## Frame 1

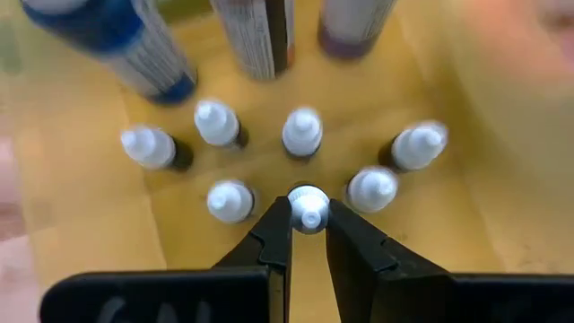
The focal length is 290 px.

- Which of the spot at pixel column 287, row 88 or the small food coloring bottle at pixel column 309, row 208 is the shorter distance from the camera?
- the small food coloring bottle at pixel column 309, row 208
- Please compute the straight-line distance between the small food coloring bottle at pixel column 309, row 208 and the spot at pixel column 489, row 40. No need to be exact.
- approximately 12 centimeters
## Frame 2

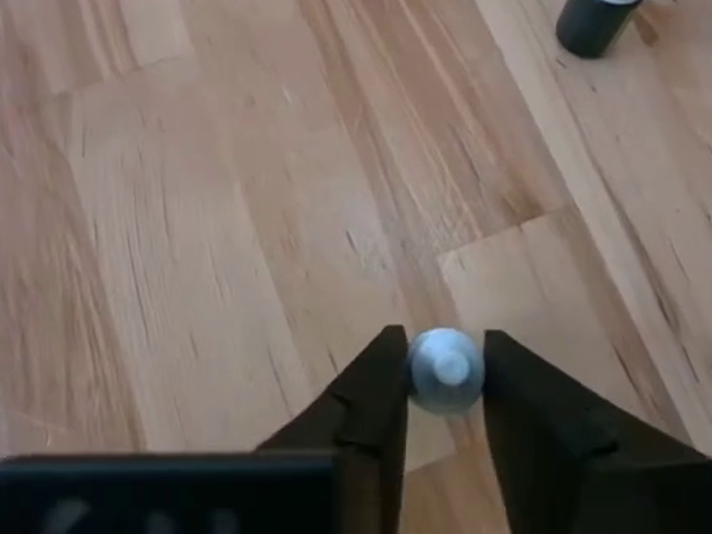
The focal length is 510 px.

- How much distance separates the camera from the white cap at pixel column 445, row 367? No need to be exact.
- approximately 9 centimeters
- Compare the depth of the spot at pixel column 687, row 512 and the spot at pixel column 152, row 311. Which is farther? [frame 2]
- the spot at pixel column 152, row 311
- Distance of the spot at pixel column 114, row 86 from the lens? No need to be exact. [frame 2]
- approximately 16 centimeters
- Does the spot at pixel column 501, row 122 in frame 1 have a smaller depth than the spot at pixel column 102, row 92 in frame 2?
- yes
